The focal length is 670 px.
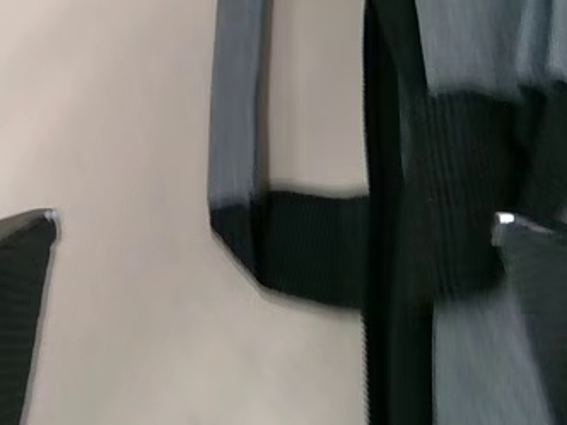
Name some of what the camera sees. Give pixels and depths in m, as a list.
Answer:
- handle (238, 110): 0.201 m

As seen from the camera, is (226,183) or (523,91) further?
(226,183)

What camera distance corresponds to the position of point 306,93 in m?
0.199

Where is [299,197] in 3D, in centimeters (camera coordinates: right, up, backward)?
(0.4, 0.4, -18.8)

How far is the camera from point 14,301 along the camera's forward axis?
82 millimetres

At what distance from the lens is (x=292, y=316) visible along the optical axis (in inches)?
6.96

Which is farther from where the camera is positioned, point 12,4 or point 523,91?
point 12,4

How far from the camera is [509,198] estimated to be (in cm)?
12.5

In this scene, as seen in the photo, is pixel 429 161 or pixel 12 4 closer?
pixel 429 161

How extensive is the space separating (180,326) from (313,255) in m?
0.041

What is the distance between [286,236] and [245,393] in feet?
0.140

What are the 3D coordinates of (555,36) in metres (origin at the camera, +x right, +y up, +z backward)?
(0.050, 0.033, -0.127)

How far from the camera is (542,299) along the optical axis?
0.096 metres

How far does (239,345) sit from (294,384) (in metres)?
0.018

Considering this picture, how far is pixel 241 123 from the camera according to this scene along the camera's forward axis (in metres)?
0.198

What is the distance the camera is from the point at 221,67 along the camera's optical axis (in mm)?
210

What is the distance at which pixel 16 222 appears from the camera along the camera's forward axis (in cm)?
9.1

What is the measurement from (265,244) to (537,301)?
9.8 cm
